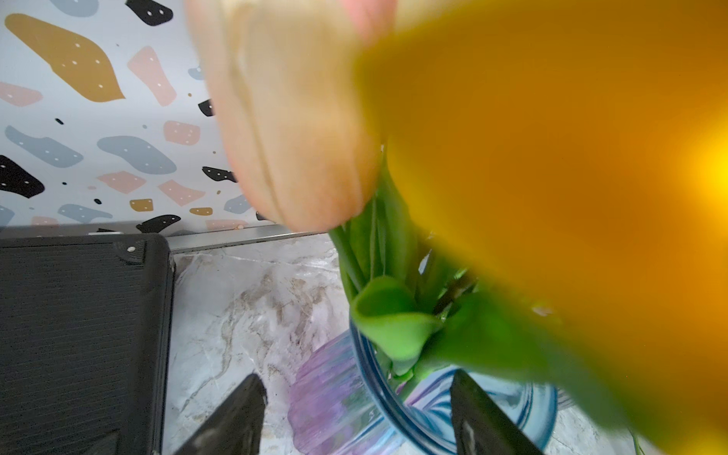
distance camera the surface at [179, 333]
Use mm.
Approx. 263mm.
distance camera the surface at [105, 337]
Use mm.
Approx. 195mm.
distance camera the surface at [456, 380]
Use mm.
Approx. 87mm.
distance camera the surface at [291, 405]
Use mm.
Approx. 257mm.
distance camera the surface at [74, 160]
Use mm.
Approx. 225mm.
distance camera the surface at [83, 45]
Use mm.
Approx. 181mm.
